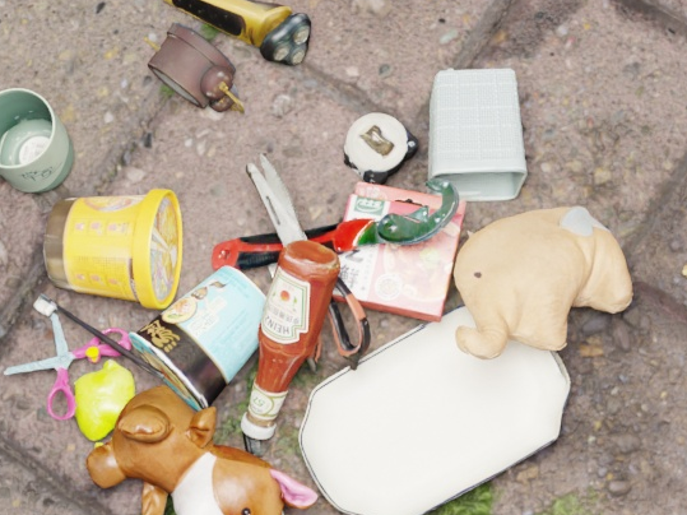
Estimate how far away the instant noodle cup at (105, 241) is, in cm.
117.0
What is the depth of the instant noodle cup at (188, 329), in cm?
115.4
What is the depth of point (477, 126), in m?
1.116
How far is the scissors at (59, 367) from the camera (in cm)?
118.2
